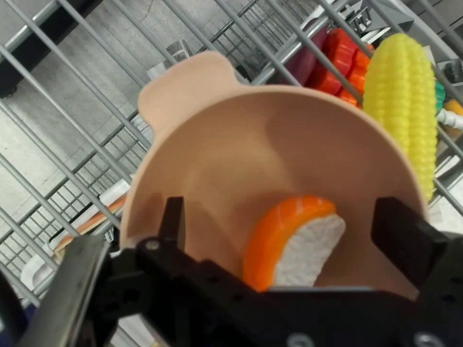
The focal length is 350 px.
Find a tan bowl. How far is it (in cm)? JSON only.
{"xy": [257, 145], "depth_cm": 16.9}
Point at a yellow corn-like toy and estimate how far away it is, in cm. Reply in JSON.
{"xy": [399, 85], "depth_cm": 16.1}
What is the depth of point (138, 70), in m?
0.88
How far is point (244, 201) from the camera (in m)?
0.18
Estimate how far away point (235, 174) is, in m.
0.17
